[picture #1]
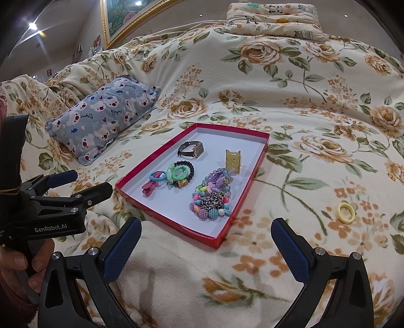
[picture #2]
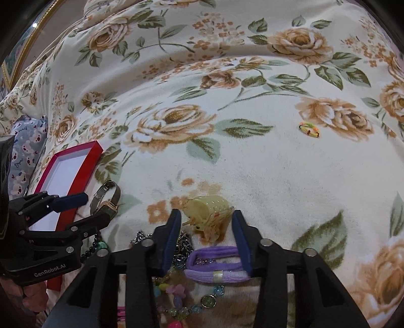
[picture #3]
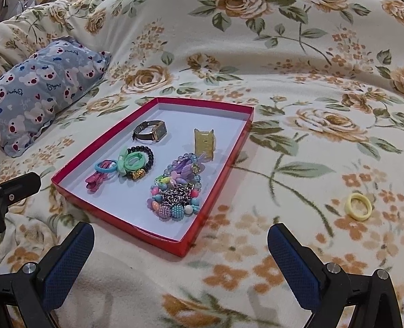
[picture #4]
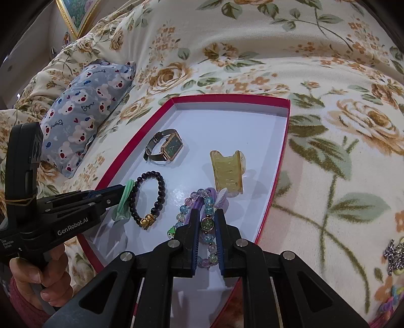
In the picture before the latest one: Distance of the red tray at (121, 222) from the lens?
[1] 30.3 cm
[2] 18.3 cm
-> 2
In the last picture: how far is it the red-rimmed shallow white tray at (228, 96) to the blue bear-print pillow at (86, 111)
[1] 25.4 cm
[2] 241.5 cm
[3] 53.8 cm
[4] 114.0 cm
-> 3
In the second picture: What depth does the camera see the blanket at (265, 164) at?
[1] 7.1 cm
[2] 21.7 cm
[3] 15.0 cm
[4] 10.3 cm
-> 3
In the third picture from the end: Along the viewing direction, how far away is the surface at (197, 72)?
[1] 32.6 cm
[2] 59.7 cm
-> 1
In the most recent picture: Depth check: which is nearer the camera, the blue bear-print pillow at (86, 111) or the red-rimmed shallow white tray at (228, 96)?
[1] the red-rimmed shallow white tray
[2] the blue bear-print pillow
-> 1
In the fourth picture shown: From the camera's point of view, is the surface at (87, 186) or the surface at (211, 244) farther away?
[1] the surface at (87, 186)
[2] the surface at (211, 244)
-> 1
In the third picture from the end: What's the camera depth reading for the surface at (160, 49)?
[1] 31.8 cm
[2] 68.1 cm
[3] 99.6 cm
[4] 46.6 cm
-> 1
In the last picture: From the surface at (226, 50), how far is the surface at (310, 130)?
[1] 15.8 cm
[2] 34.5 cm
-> 2
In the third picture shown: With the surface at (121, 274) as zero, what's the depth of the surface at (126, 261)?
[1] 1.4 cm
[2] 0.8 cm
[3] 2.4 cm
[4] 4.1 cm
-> 3
